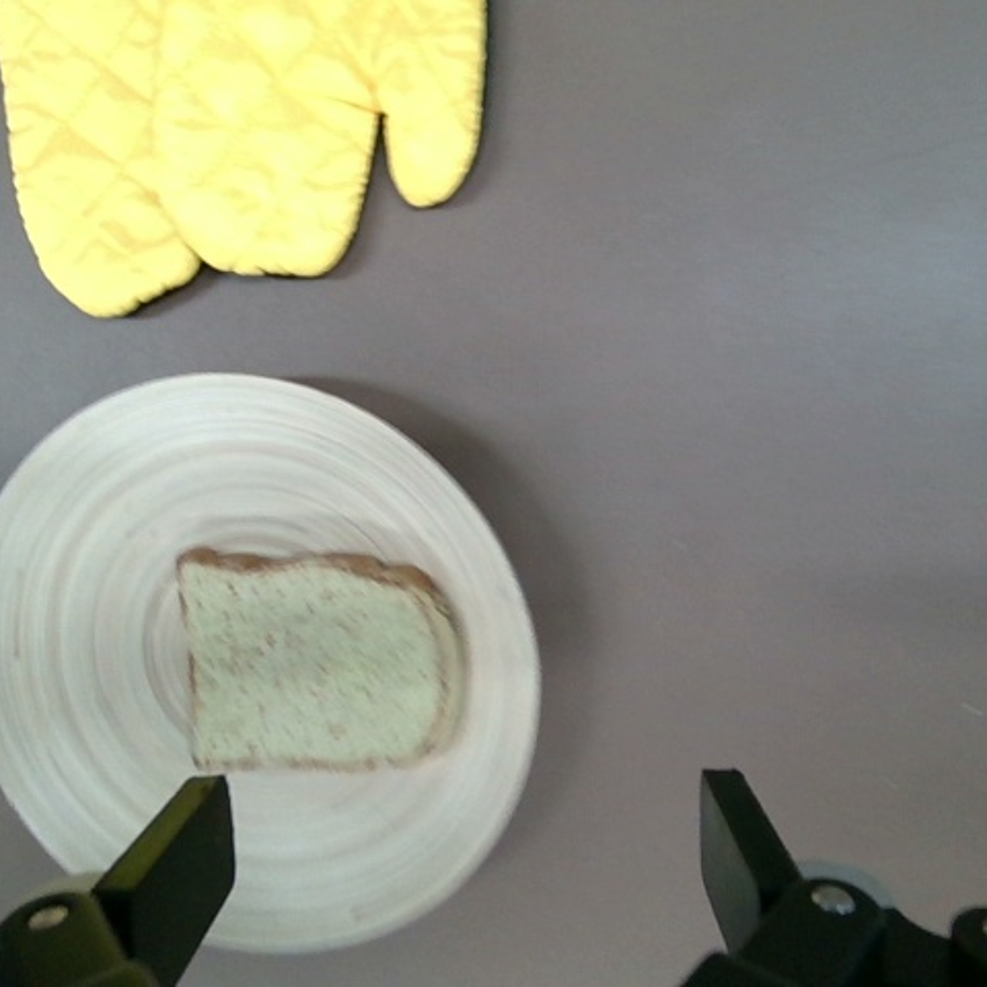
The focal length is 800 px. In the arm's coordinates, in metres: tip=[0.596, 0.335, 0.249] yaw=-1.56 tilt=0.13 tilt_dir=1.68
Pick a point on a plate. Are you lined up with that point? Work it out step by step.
Plate: at (83, 595)
Spot straight below the gripper: (558, 549)
Error right in the image: about -0.248 m
Error up in the image: about -0.022 m
Image right, in the arm's axes = (cos(yaw), sin(yaw)) = (cos(-1.56), sin(-1.56)) = (0.011, -1.000)
Image up, in the arm's axes = (-sin(yaw), cos(yaw)) = (1.000, 0.011)
Move = error right * image right + error up * image up = -0.248 * (0.011, -1.000) + (-0.022) * (1.000, 0.011) = (-0.025, 0.248) m
New position = tip + move = (0.596, 0.335) + (-0.025, 0.248) = (0.571, 0.583) m
Distance to move = sqrt((-0.025)^2 + 0.248^2) = 0.249 m
Lined up (within 0.02 m)? 0.249 >= 0.02, so no
